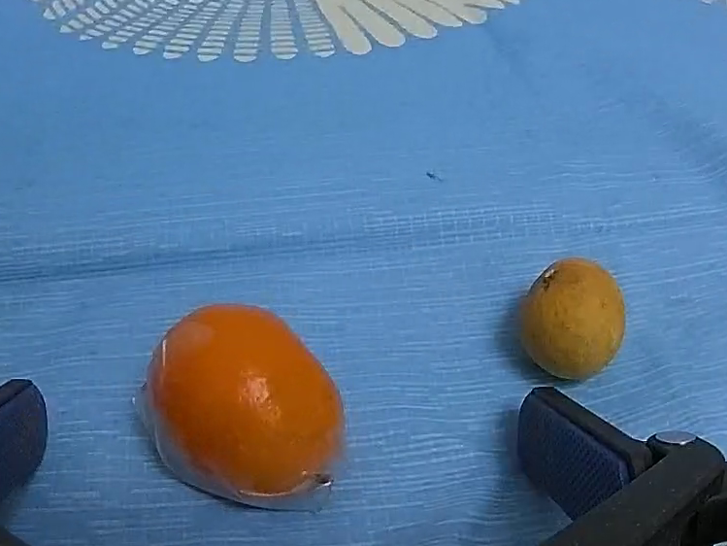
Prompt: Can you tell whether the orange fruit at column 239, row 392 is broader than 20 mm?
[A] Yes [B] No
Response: A

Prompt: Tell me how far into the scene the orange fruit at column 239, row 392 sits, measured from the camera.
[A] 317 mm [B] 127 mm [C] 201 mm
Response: B

